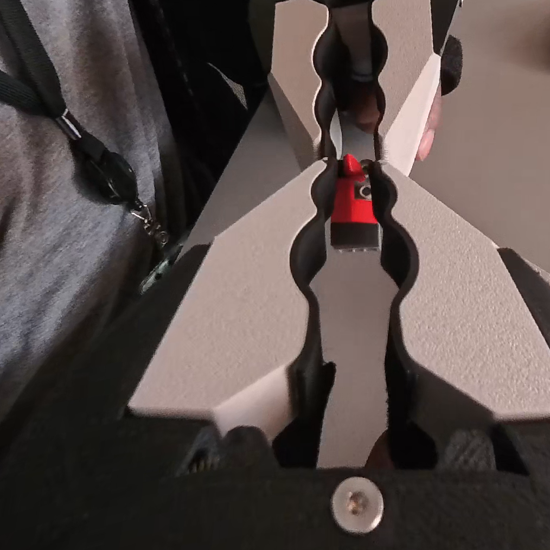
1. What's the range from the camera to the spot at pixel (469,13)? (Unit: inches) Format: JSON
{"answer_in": 12.0}
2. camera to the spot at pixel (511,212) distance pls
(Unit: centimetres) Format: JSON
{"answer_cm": 24.6}
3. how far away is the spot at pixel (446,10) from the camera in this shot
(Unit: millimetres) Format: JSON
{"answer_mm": 150}
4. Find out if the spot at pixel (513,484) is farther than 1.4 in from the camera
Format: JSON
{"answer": true}
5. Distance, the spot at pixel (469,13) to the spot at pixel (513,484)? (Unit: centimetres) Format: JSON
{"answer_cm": 37.2}
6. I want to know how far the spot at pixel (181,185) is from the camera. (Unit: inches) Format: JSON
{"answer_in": 13.4}
